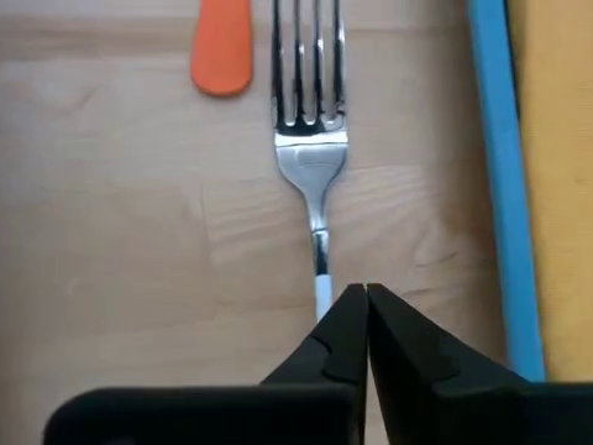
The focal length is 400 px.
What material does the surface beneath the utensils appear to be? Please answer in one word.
Wood
Measure how far the orange-handled utensil at (222, 48) and the silver metal fork at (313, 125) are from each other. Reply in plain English.
My estimate is 43 mm.
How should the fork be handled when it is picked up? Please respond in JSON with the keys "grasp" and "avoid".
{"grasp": "handle", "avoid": "tines"}
What depth would a depth sensor at the camera report for the orange-handled utensil at (222, 48)? Reply in plain English.
About 147 mm.
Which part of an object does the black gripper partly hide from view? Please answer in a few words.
The fork's white handle
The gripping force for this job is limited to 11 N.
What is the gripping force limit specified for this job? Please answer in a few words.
11 N
Please verify whether the lens is less than 60 mm from the spot at (587, 58).
Nope.
